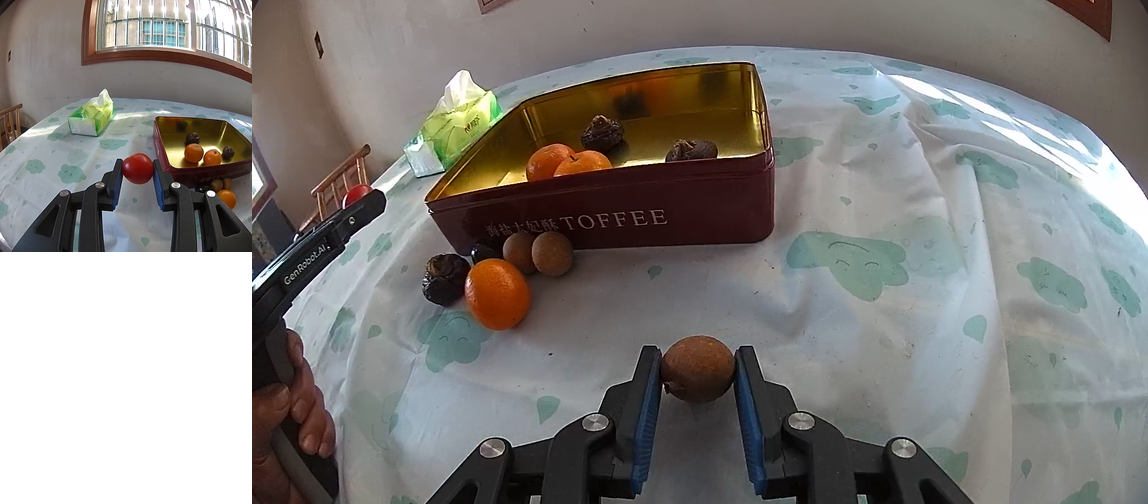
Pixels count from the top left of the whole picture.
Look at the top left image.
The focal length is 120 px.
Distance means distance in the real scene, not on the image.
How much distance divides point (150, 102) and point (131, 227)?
0.525 m

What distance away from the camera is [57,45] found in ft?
2.411

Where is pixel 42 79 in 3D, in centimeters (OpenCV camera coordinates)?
(-87.6, -48.0, 94.4)

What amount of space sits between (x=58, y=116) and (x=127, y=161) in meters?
0.464

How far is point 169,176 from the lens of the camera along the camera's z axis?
0.088 m

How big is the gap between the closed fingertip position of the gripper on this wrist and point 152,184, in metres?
0.075

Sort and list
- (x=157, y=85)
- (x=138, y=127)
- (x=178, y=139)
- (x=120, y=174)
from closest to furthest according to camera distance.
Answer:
(x=120, y=174) → (x=178, y=139) → (x=138, y=127) → (x=157, y=85)

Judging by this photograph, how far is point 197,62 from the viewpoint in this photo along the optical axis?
0.521 metres

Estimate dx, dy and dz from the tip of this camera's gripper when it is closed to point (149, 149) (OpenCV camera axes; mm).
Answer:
(39, 10, 127)

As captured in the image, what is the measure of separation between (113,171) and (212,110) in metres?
0.608

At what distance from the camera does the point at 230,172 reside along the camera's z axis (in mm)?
136

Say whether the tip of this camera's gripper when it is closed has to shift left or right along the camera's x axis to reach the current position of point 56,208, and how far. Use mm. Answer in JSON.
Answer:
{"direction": "left", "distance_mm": 58}

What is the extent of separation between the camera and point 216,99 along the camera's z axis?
56.9cm

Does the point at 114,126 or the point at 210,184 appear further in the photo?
the point at 114,126

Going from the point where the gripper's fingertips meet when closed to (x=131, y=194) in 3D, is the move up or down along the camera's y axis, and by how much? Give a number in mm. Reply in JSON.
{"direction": "down", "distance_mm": 61}

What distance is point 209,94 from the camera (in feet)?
1.900

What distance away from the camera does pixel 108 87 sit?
2.548 feet

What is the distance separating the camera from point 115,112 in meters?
0.453

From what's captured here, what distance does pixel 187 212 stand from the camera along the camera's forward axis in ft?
0.154

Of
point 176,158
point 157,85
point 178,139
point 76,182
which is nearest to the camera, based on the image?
point 76,182

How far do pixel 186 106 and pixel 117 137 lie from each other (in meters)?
0.401

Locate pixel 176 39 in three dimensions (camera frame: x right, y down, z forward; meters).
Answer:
(0.352, -0.662, 0.663)

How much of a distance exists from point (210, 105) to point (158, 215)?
726 mm

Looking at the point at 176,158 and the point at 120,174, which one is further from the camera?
the point at 176,158

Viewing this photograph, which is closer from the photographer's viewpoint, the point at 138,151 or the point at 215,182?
the point at 215,182

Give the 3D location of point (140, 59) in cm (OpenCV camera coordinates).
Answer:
(8.0, -39.7, 62.9)

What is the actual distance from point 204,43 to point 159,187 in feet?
3.379
